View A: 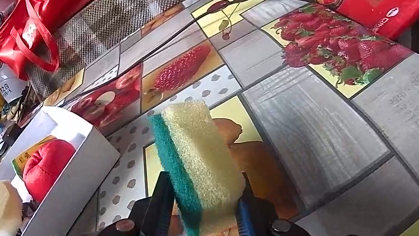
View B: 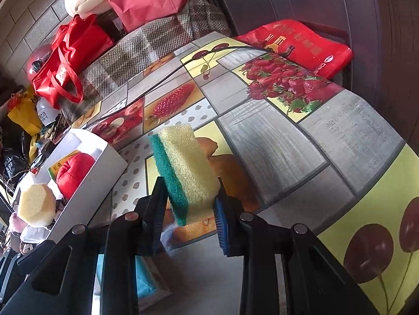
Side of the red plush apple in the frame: left.
